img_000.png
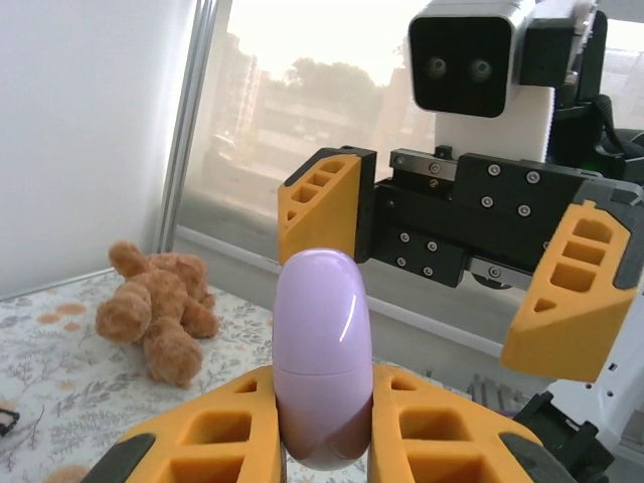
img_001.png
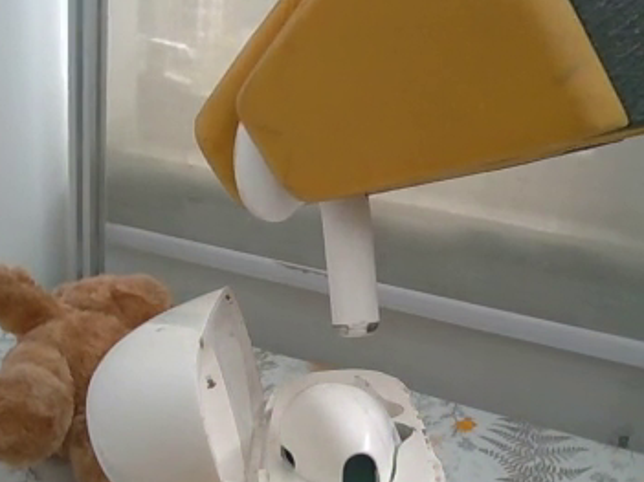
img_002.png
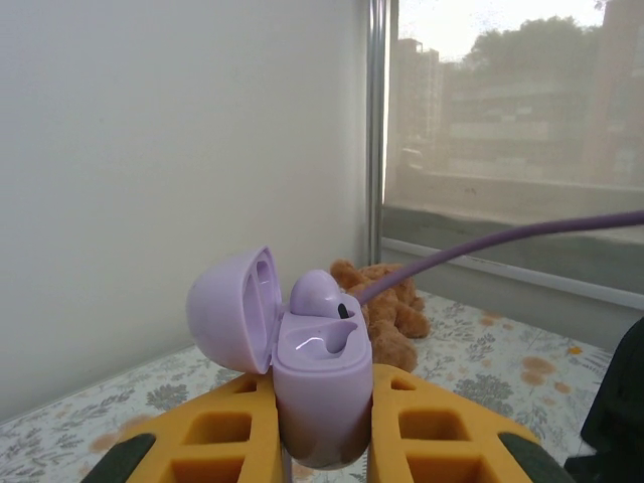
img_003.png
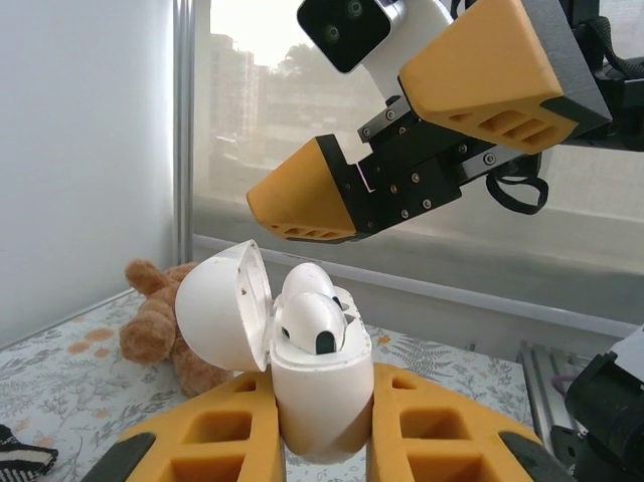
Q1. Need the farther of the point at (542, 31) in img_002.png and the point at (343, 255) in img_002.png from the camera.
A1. The point at (343, 255) in img_002.png

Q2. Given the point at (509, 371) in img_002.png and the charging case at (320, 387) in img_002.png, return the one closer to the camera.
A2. The charging case at (320, 387) in img_002.png

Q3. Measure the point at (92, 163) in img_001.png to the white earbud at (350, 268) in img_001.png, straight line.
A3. 0.818 m

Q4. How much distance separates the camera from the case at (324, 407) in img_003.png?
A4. 0.071 m

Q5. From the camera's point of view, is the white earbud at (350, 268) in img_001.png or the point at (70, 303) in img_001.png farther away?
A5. The point at (70, 303) in img_001.png

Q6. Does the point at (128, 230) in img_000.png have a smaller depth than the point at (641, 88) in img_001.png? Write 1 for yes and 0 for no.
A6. 0

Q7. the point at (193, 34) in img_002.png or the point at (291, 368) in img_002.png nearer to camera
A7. The point at (291, 368) in img_002.png

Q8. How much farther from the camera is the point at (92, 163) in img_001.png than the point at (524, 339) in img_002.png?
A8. 0.173 m

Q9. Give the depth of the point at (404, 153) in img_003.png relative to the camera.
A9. 0.208 m

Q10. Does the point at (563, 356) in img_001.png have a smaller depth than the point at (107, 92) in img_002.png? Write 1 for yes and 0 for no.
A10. 0

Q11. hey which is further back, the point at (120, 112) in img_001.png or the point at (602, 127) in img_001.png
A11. The point at (120, 112) in img_001.png

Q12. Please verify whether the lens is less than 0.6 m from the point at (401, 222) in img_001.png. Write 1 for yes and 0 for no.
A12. 0

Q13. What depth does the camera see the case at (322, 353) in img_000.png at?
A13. 0.071 m

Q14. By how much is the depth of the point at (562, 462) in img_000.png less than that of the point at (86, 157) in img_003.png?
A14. 0.319 m

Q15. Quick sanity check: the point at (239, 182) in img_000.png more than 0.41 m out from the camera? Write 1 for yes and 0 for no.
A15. 1

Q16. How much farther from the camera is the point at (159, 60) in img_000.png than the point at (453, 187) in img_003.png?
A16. 0.591 m

